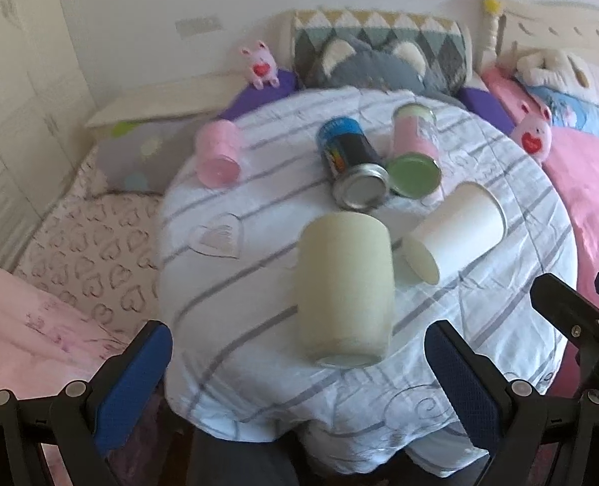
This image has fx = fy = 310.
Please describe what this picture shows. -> Several cylindrical containers rest on a striped white cloth in a bedroom, with plush toys and bedding behind them and parts of a dark gripper in the foreground.
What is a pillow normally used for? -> It is normally used to support the head while resting or sleeping.
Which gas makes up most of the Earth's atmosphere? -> Nitrogen
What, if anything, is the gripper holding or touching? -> The gripper does not appear to be holding anything.
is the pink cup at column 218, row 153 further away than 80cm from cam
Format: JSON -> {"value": false}
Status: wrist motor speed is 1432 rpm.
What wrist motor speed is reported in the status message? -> 1432 rpm
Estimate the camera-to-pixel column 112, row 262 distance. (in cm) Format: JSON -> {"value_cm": 90}
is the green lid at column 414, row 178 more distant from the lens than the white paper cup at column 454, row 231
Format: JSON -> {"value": true}
